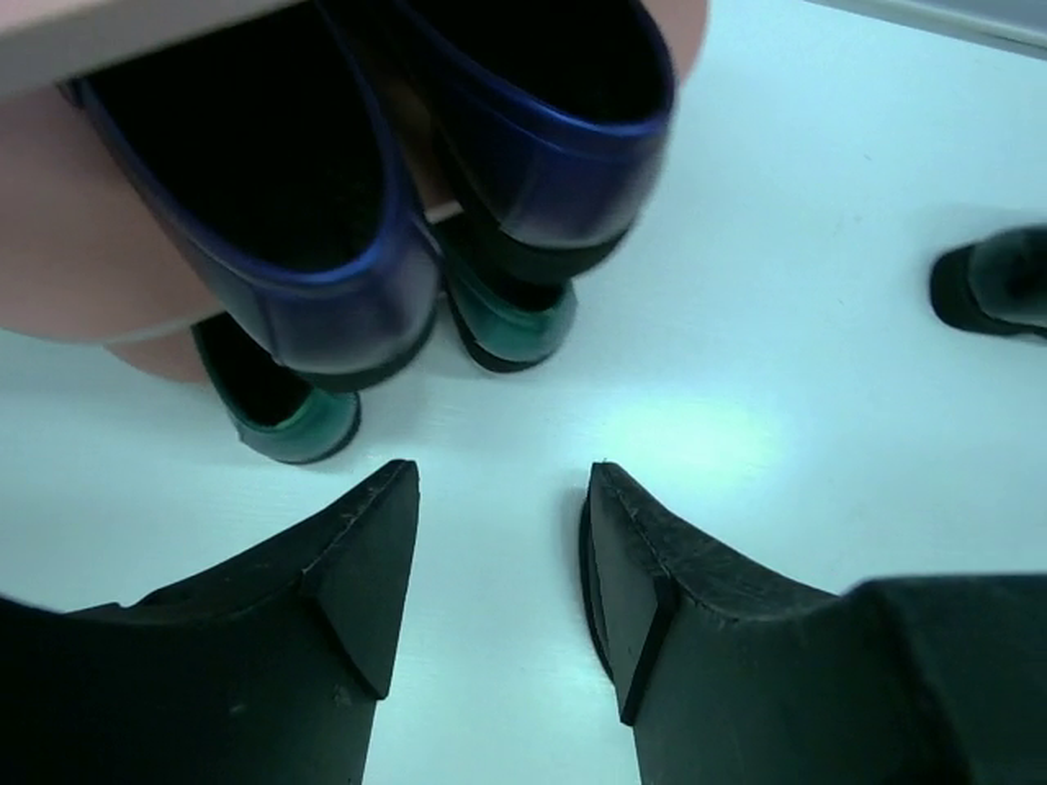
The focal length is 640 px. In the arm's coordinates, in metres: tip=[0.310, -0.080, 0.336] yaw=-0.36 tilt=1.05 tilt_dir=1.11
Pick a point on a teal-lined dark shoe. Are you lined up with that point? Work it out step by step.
Teal-lined dark shoe: pixel (288, 421)
Going straight down, the gripper lands at: (446, 492)
Error right in the picture ≈ -0.088 m
Error up in the picture ≈ 0.035 m
Picture right, in the arm's axes = (cos(yaw), sin(yaw)) = (cos(-0.36), sin(-0.36)) = (0.936, -0.352)
Picture up, in the arm's axes = (-sin(yaw), cos(yaw)) = (0.352, 0.936)
Move = error right · picture right + error up · picture up = -0.088 · (0.936, -0.352) + 0.035 · (0.352, 0.936) = (-0.070, 0.064) m
Target = tip + move = (0.310, -0.080) + (-0.070, 0.064) = (0.240, -0.016) m
Distance to move = √((-0.070)² + 0.064²) = 0.095 m
Lined up (within 0.02 m)? 0.095 ≥ 0.02, so no
